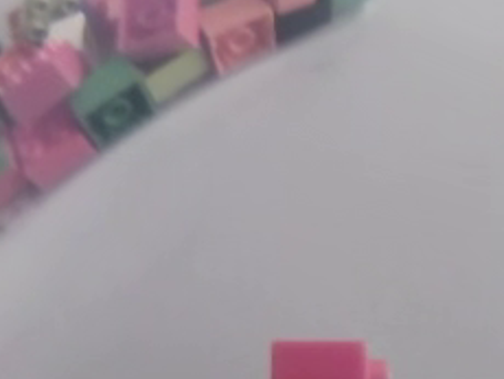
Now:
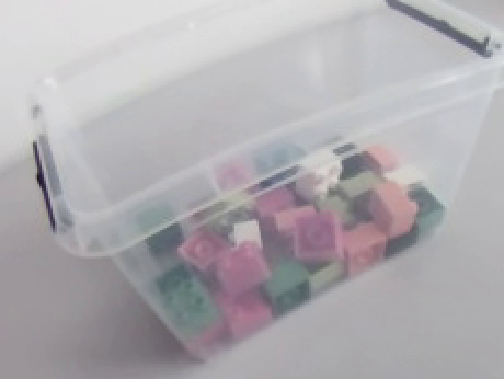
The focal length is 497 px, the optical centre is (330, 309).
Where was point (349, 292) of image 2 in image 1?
[218, 100]
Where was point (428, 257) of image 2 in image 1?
[346, 41]
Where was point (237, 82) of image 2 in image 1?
out of view
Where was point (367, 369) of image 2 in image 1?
[234, 221]
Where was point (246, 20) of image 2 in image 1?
out of view
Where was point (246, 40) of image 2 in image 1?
out of view
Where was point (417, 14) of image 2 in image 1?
out of view
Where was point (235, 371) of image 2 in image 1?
[44, 239]
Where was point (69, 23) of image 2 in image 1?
out of view
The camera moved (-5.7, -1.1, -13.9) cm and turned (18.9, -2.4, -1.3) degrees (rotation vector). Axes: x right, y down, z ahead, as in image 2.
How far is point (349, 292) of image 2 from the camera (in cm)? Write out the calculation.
In image 1: (218, 100)
Lens distortion: too large to triangulate
Depth ≈ 38.0 cm
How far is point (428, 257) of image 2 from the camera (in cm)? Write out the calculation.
In image 1: (346, 41)
Lens distortion: too large to triangulate
Depth ≈ 39.7 cm
